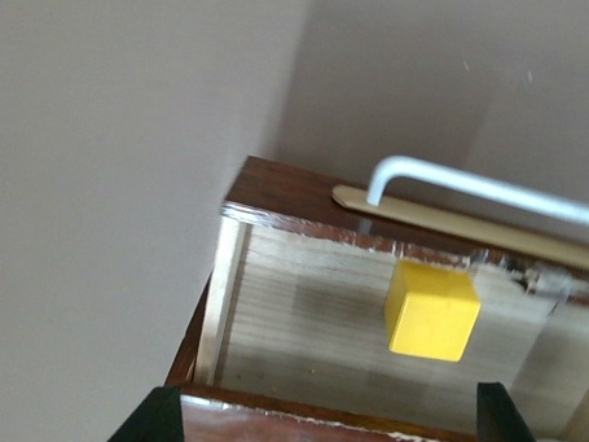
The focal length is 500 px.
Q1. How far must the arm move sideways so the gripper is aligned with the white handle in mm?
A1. 119 to the right

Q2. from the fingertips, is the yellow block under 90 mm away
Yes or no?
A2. no

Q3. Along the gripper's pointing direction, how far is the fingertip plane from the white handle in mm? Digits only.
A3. 150

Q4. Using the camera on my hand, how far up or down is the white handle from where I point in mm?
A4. 47 up

